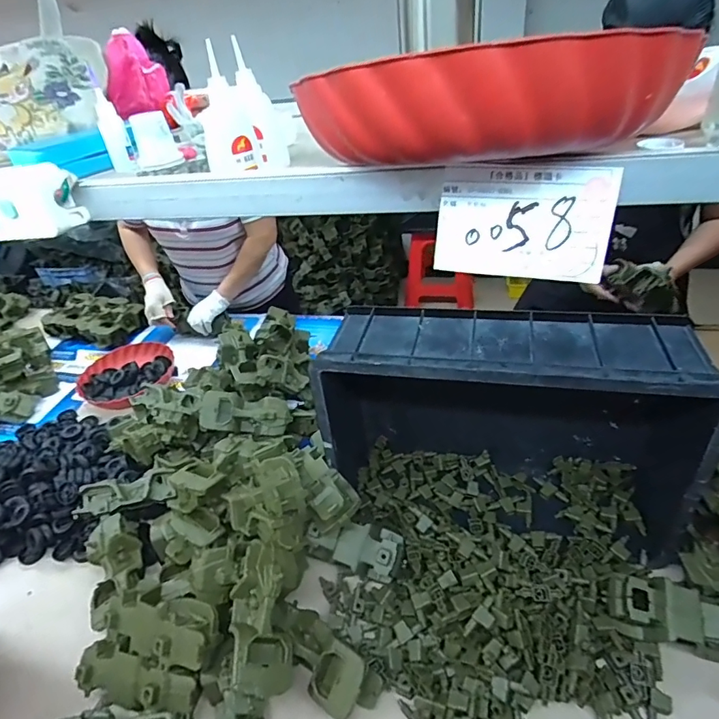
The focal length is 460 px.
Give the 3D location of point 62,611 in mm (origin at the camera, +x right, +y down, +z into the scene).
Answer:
(-494, 418, 773)

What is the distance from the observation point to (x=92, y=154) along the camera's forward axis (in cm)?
48.1

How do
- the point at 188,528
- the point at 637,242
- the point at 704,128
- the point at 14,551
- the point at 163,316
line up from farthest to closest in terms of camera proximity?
the point at 163,316
the point at 637,242
the point at 14,551
the point at 188,528
the point at 704,128

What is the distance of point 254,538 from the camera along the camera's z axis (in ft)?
2.411

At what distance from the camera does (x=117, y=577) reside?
0.736 metres

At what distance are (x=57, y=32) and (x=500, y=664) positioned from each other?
999 mm

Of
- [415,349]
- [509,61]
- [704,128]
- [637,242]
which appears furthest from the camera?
[637,242]

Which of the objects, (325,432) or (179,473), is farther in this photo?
(179,473)

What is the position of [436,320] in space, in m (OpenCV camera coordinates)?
(0.116, -0.058, 0.697)

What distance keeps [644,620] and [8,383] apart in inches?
57.74

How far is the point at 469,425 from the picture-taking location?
2.890ft

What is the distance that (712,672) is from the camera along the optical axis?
1.952 feet

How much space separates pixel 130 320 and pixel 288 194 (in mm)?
1298

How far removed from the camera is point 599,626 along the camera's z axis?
62.6cm

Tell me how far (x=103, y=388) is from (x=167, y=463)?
1.347ft

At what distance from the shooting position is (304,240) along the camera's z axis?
2.585 m

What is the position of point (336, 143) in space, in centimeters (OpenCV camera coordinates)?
(-1.3, -12.7, 27.5)

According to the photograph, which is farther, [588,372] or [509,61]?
[588,372]

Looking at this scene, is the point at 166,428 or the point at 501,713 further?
the point at 166,428

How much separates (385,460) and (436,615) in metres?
0.315

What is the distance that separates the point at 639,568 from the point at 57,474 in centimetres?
107.1

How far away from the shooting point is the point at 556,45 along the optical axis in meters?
0.195

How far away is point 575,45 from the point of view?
0.197 m
